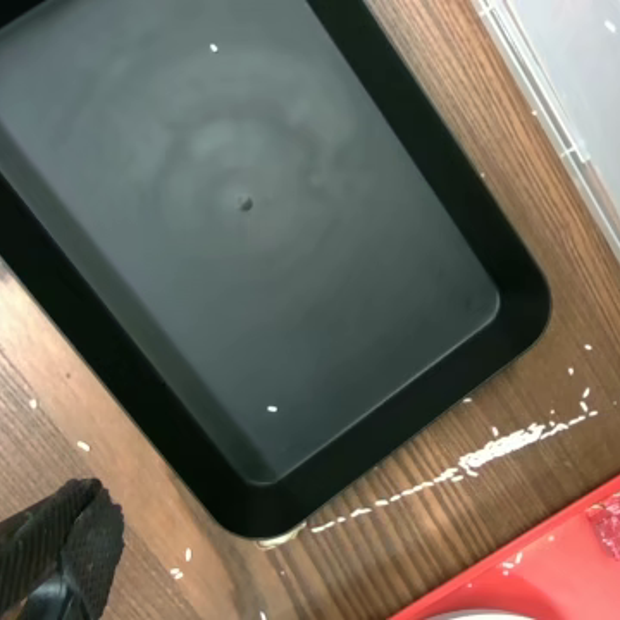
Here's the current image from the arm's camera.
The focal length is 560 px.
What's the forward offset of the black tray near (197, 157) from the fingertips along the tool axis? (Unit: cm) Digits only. 20.9
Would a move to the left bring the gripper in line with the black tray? yes
